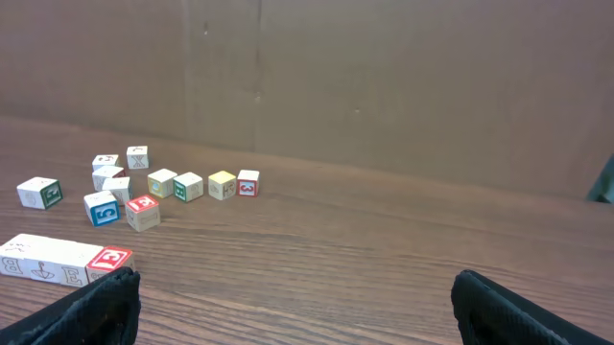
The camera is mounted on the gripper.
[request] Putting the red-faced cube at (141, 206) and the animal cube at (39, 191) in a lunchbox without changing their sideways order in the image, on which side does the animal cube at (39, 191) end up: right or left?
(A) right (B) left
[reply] (B) left
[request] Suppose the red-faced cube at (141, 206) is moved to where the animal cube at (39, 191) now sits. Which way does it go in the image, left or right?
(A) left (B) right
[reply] (A) left
